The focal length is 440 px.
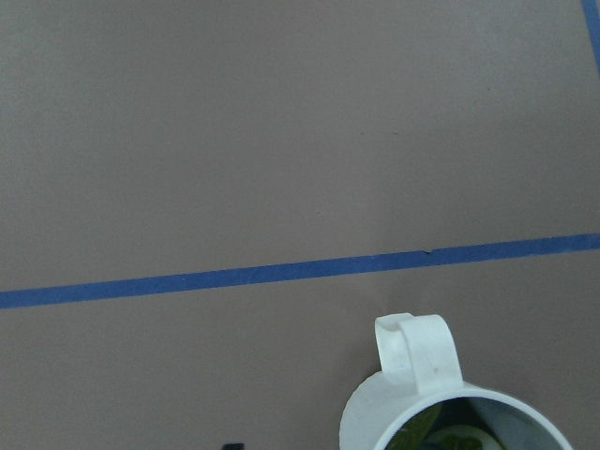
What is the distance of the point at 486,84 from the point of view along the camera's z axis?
0.916ft

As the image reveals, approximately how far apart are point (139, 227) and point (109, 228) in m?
0.018

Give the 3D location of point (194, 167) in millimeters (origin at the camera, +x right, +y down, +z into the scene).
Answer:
(-65, -37, 269)

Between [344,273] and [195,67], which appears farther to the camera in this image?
[195,67]

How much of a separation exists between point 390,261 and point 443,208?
0.152 ft

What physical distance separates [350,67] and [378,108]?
0.107 ft

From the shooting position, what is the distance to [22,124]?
0.274 m

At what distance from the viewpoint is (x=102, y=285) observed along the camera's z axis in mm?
257

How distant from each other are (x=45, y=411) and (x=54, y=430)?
0.012m

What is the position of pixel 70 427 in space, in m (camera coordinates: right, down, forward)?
(-0.129, 0.112, 0.243)

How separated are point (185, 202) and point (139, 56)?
0.336ft

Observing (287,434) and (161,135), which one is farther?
(161,135)

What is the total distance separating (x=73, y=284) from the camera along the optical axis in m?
0.257

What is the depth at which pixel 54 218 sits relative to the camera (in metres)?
0.263

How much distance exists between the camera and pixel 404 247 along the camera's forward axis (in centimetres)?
26.1

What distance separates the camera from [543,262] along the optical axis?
26.0 cm

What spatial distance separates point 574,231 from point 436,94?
119 mm

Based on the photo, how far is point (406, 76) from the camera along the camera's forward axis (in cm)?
28.0

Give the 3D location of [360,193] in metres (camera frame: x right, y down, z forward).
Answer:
(0.037, -0.021, 0.267)

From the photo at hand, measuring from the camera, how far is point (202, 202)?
265 millimetres
